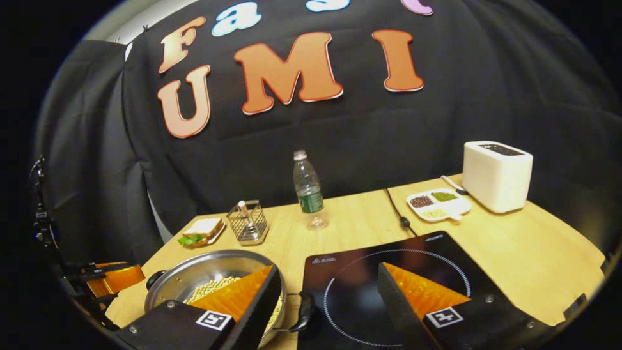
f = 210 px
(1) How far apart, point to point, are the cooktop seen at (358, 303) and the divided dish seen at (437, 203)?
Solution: 422 mm.
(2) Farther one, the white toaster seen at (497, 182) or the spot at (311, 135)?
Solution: The spot at (311, 135).
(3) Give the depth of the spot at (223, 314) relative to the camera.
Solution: 72 mm.
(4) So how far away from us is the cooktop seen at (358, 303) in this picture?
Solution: 224 mm.
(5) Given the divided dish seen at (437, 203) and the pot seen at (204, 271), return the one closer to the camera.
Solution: The pot.
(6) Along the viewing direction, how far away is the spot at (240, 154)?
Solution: 812 mm.
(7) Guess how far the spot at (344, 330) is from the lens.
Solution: 182 mm.
